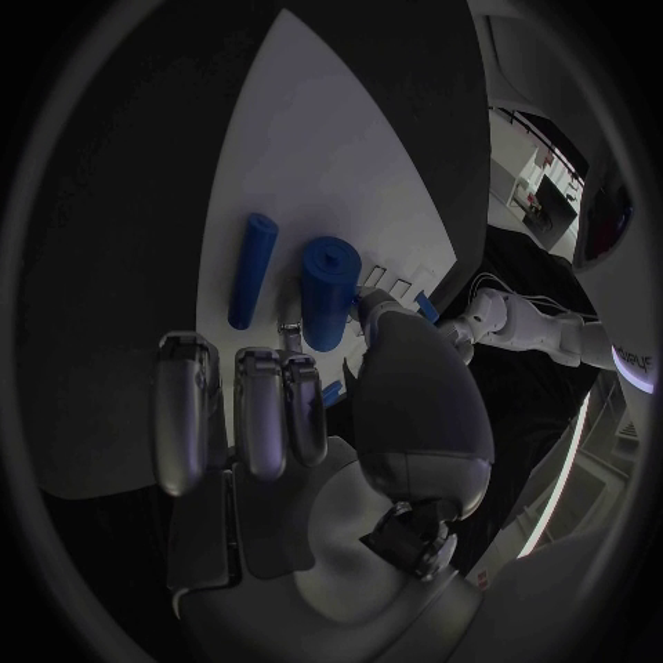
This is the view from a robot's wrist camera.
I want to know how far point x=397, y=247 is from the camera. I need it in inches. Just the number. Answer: 6.2
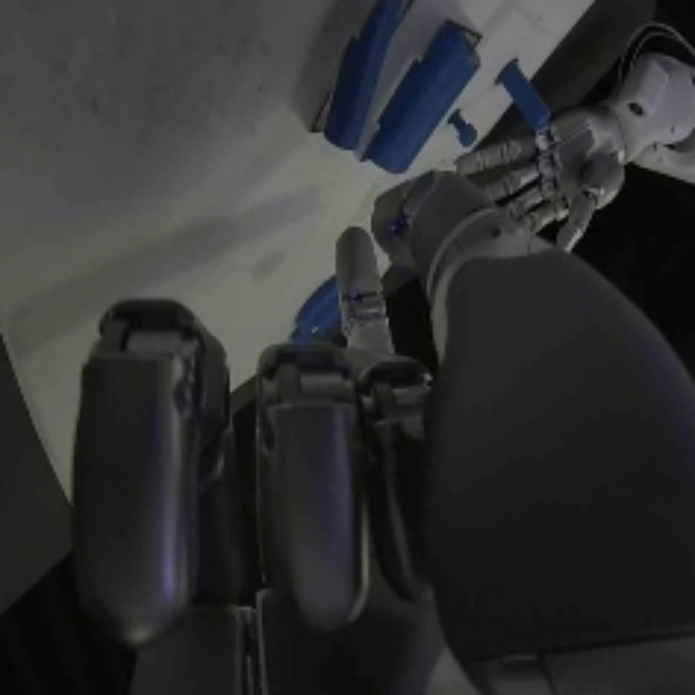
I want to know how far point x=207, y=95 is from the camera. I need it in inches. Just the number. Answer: 4.9
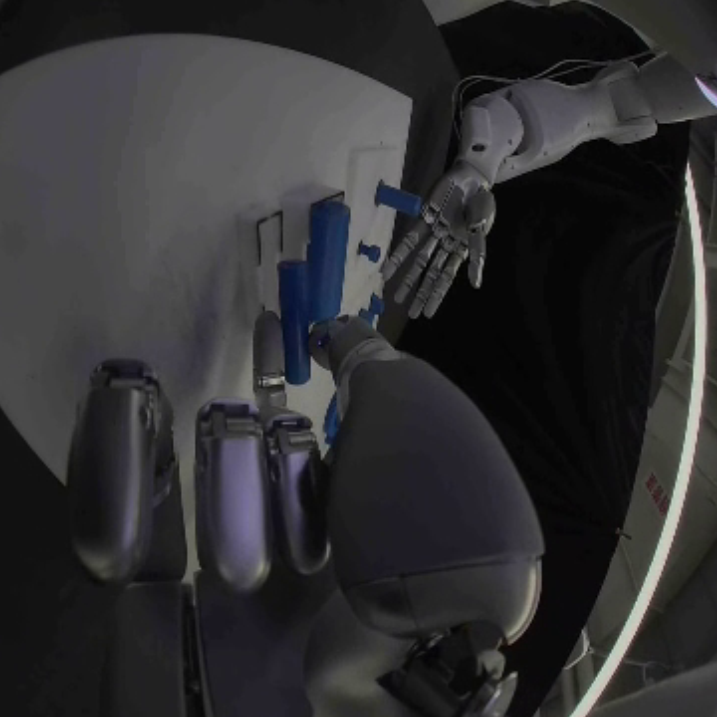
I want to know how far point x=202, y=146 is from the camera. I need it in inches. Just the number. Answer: 3.5
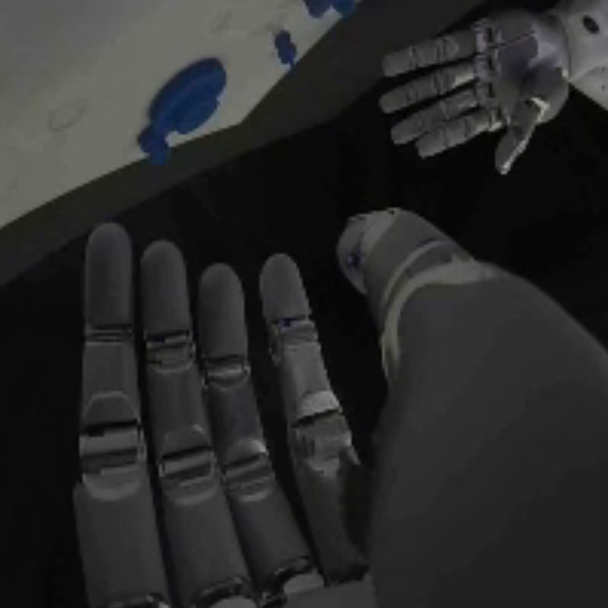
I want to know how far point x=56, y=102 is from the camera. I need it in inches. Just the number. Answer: 7.4
